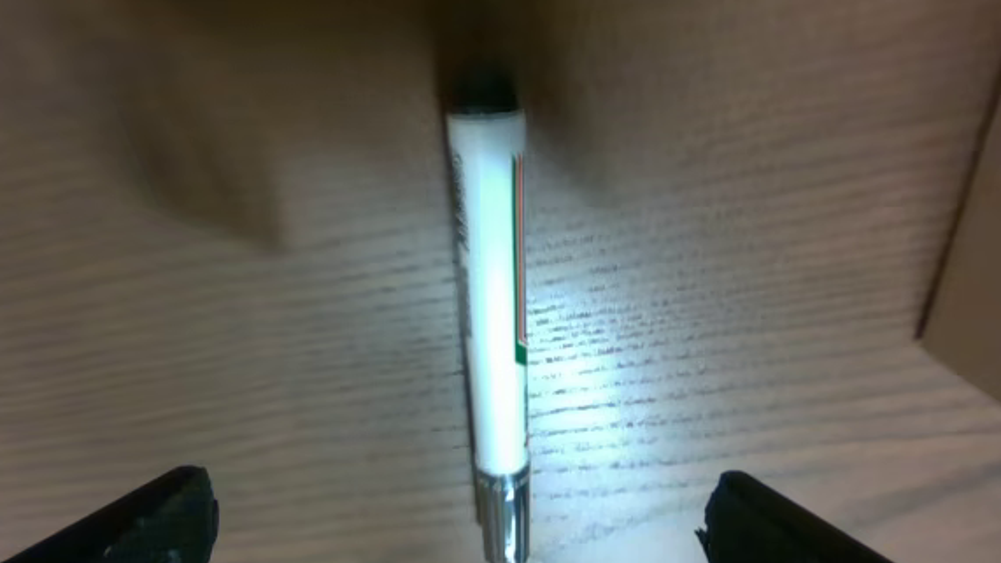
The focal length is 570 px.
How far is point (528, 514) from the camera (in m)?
0.161
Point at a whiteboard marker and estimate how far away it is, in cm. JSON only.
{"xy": [484, 121], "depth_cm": 11.0}
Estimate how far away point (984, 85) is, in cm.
12.5
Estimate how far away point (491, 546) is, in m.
0.165
